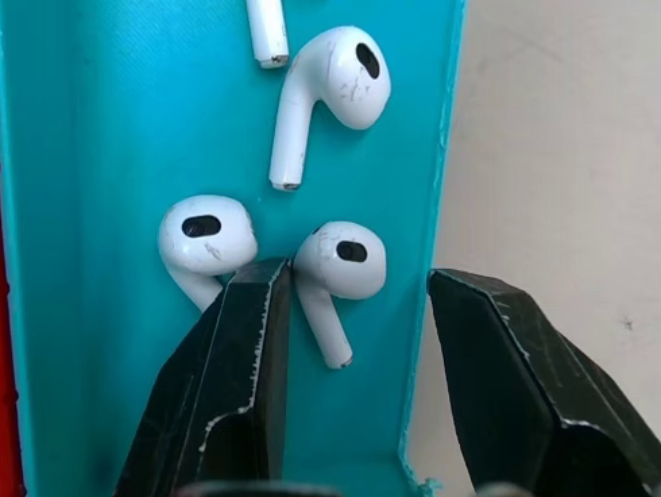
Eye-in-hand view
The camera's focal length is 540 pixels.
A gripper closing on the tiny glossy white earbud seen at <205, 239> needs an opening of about 1.7 centimetres.
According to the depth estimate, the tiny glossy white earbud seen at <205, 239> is 8.8 centimetres from the camera.
